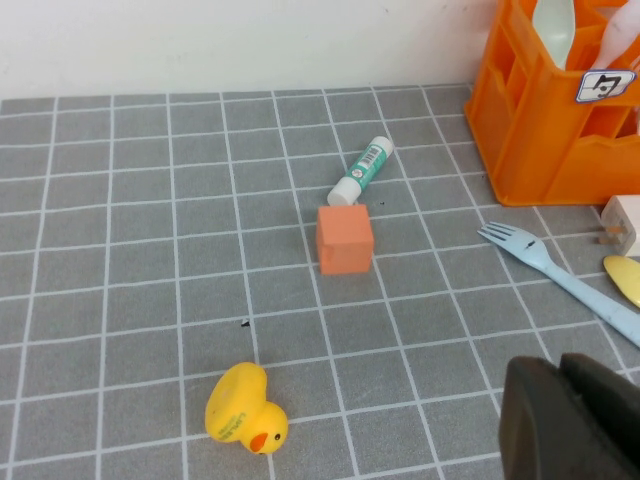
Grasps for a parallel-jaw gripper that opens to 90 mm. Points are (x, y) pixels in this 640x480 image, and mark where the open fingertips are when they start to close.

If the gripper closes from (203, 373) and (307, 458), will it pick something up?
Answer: Yes

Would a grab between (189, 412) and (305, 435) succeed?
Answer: Yes

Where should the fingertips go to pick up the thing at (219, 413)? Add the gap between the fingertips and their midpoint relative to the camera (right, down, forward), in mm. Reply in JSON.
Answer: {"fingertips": [[188, 422], [302, 408]], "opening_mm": 69, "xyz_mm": [-43, 102, 369]}

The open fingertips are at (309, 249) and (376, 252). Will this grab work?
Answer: Yes

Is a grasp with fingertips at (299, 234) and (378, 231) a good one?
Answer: Yes

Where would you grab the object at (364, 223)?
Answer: [[304, 250], [379, 246]]

